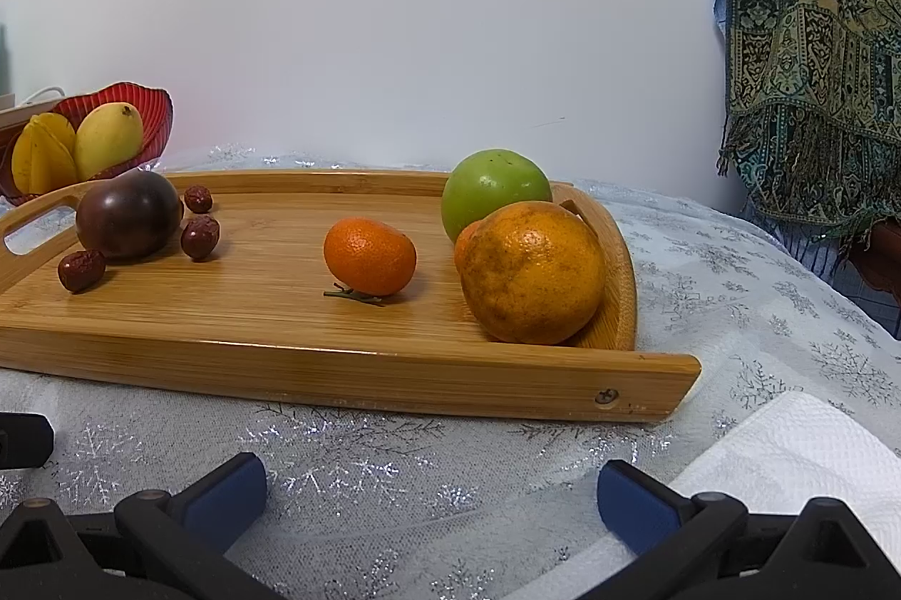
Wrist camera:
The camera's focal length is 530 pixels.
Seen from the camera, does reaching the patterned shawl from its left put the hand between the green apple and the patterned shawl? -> Yes
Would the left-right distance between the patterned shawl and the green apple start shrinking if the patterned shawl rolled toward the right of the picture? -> No
